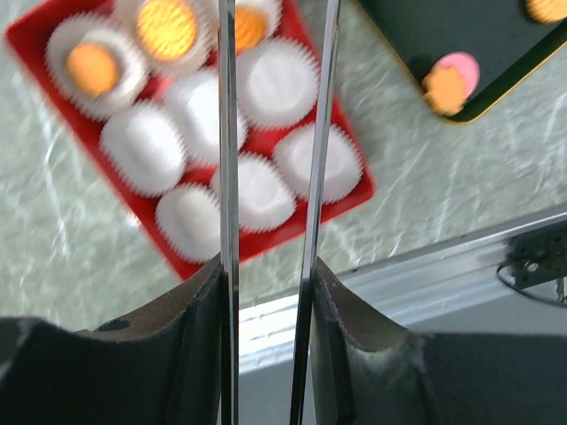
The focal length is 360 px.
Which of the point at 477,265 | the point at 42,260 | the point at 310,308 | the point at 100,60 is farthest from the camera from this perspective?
the point at 477,265

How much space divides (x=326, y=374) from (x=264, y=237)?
0.923 ft

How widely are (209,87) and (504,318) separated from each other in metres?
0.441

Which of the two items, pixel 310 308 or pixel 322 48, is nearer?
pixel 310 308

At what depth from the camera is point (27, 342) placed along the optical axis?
3.5 cm

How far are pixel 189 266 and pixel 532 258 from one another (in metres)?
0.384

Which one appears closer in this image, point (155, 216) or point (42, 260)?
point (155, 216)

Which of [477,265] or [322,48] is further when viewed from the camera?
[477,265]

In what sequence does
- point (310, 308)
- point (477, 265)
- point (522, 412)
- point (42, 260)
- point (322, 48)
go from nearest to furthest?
point (522, 412) → point (310, 308) → point (322, 48) → point (42, 260) → point (477, 265)

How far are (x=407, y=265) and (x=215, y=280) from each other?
0.348m

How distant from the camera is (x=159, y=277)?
0.405 metres

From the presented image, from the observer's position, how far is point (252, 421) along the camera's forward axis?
48.7cm

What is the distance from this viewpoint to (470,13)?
1.053ft

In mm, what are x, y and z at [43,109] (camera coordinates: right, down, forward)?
(-223, -96, 335)

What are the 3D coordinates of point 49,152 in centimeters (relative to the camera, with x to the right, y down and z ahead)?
(-22.7, -5.8, 35.0)

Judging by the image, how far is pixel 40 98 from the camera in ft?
1.089

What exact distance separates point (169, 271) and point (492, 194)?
366mm

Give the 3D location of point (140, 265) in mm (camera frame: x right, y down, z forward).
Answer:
(-158, 59, 398)

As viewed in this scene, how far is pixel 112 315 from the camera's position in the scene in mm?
420

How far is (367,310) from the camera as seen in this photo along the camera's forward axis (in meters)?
0.089

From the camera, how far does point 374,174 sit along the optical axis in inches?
14.72

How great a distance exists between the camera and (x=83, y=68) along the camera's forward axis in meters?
0.304

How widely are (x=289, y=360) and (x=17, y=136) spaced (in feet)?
1.262
